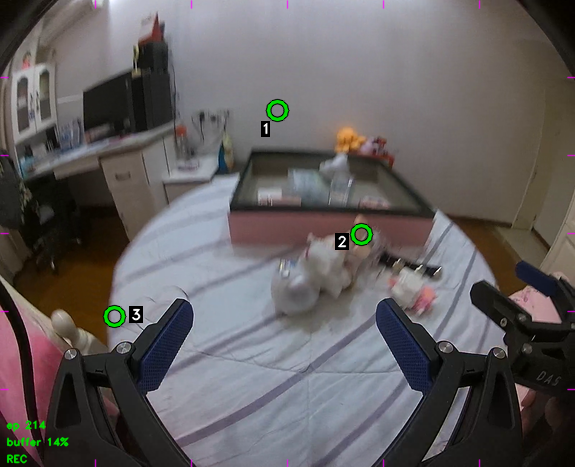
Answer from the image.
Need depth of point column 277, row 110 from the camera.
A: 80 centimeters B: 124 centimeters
B: 124 centimeters
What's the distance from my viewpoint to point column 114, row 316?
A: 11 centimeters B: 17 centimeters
B: 17 centimeters
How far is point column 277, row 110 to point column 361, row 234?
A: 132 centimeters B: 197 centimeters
A: 132 centimeters
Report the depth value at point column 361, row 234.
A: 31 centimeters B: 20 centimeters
B: 20 centimeters
